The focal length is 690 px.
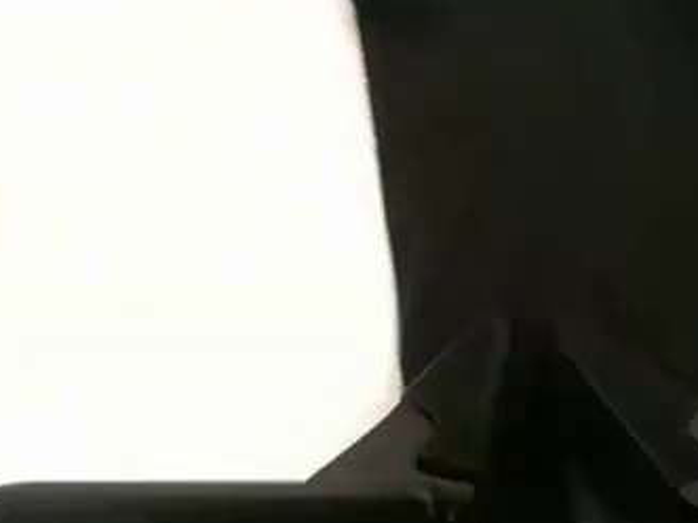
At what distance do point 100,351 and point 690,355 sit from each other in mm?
131

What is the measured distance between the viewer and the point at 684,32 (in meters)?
0.16

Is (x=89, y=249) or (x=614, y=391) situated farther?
(x=89, y=249)

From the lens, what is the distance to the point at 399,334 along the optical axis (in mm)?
149

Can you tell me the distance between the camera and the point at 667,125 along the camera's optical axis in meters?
0.15

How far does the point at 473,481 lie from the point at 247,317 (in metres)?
0.10

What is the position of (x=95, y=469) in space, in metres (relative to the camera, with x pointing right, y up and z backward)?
(-0.052, -0.043, -0.154)

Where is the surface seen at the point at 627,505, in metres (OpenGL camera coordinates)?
(0.030, -0.026, -0.070)

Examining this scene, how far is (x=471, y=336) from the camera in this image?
95mm

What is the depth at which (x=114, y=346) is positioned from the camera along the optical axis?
16.3 cm

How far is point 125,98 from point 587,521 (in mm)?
152

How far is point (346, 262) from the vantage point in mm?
156

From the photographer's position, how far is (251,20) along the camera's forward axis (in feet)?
0.60

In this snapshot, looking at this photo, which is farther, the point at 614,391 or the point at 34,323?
the point at 34,323

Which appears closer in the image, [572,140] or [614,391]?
[614,391]

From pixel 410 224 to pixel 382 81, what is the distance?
40 mm

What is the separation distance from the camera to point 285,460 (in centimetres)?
14.5

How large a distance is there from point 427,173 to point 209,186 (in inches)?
2.05

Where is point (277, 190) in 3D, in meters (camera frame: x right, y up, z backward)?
(-0.016, 0.017, -0.165)

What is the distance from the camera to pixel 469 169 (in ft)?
0.53

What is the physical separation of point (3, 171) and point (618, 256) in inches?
6.06
